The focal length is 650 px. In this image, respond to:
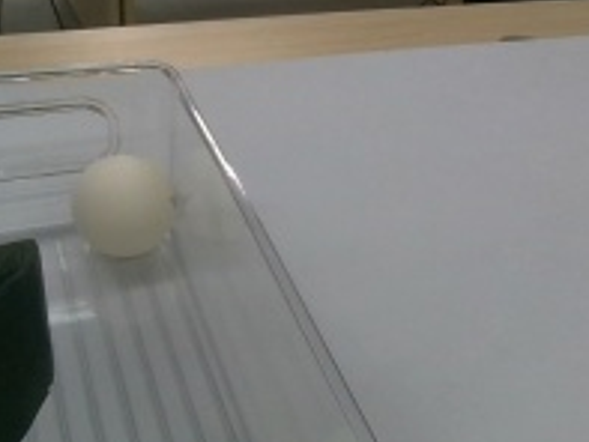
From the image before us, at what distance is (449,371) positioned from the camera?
0.803 ft

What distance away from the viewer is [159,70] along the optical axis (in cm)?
23.9

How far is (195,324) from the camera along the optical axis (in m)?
0.24

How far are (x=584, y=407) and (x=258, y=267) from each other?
0.477 ft

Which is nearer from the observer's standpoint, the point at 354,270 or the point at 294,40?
the point at 354,270

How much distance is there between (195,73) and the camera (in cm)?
37.9

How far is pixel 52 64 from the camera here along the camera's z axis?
39.8 centimetres

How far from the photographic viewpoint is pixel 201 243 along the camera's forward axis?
269 millimetres

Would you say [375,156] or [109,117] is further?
[375,156]

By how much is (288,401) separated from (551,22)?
46.0 centimetres

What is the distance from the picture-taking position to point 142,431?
0.683ft

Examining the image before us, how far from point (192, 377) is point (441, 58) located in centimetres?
30.0

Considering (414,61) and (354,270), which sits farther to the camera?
(414,61)

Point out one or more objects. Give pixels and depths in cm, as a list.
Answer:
- bin (225, 165): 20.1 cm

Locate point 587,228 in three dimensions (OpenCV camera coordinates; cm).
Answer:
(14.5, 0.4, 32.3)

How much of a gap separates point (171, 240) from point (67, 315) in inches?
2.17

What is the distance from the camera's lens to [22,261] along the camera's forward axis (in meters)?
0.08

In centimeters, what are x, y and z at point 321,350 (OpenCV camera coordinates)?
(0.6, 3.2, 15.7)
